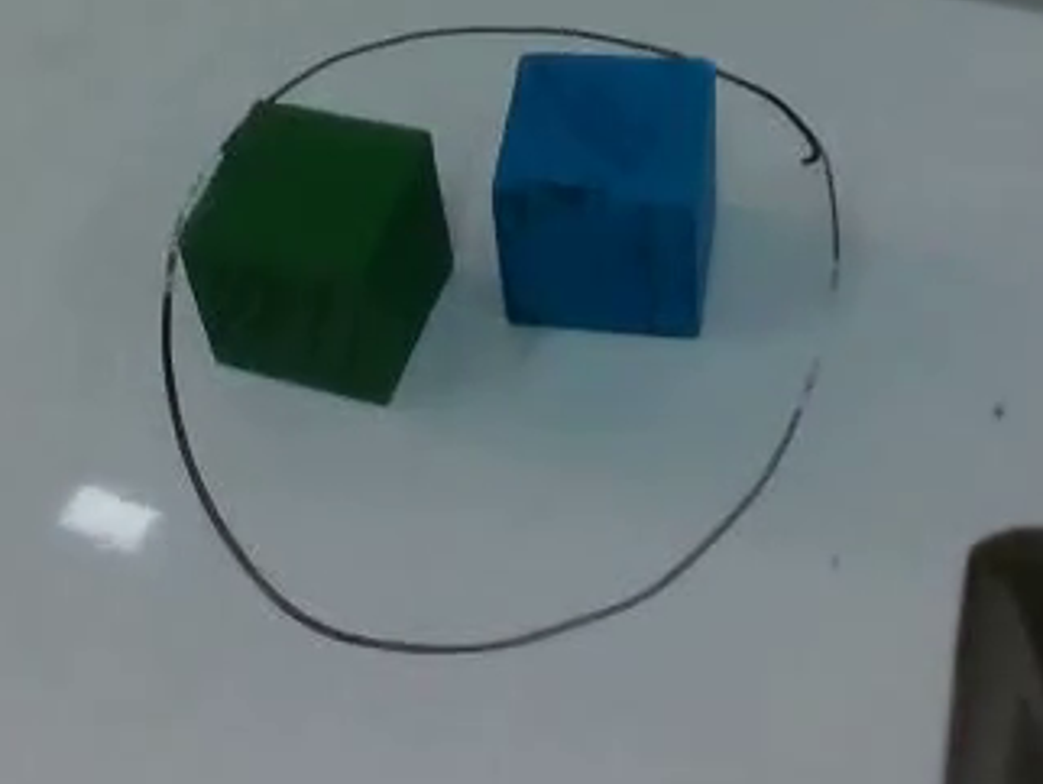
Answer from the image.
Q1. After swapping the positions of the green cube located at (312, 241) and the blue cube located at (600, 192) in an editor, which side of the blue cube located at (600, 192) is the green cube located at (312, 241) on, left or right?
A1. right

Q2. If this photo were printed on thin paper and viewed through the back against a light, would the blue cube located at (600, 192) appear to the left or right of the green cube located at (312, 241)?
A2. left

